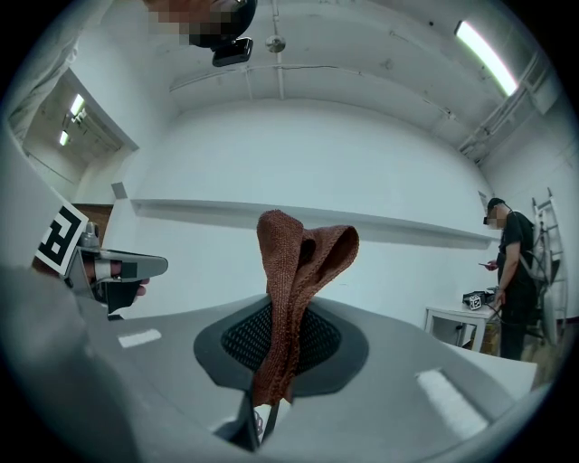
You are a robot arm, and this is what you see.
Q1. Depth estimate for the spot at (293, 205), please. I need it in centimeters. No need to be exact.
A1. 90 centimeters

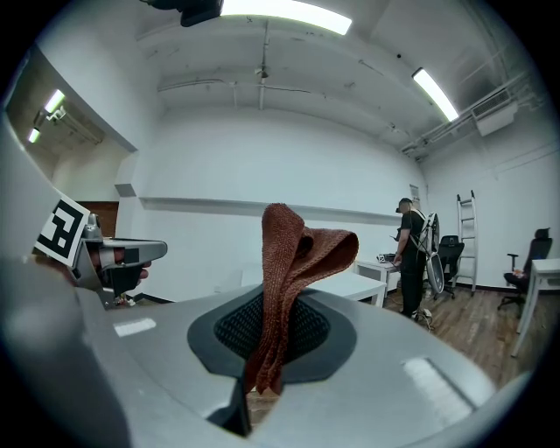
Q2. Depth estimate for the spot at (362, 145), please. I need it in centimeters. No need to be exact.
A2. 192 centimeters

